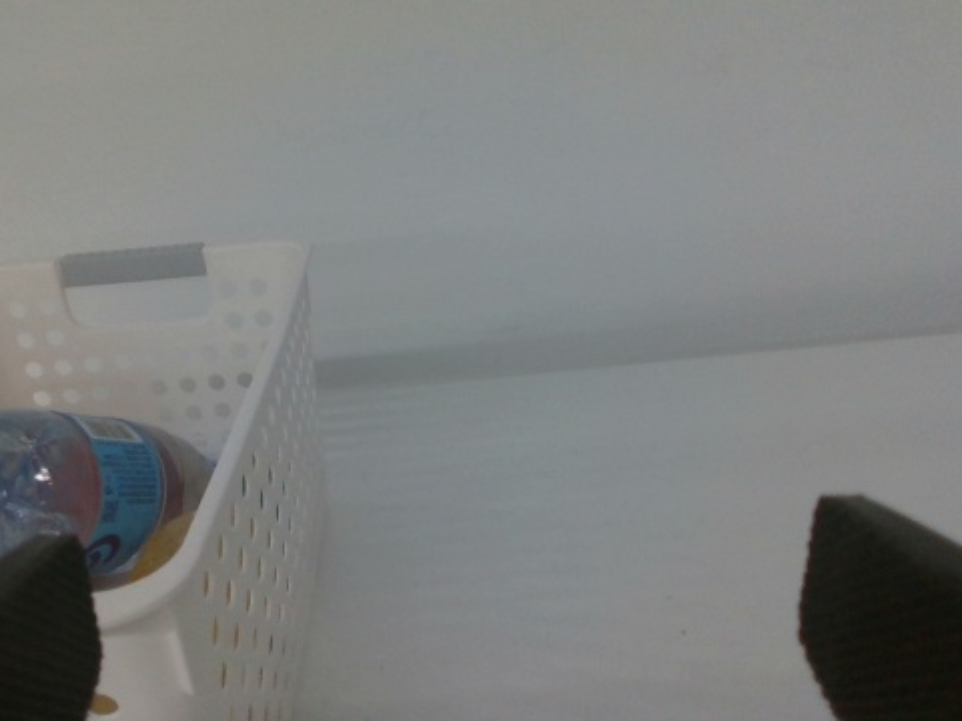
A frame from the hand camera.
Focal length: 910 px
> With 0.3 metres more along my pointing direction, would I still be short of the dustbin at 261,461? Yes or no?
no
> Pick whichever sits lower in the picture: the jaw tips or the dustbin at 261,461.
the jaw tips
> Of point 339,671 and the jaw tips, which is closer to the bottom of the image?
point 339,671
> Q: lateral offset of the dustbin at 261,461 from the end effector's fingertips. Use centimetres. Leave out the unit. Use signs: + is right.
-5.4
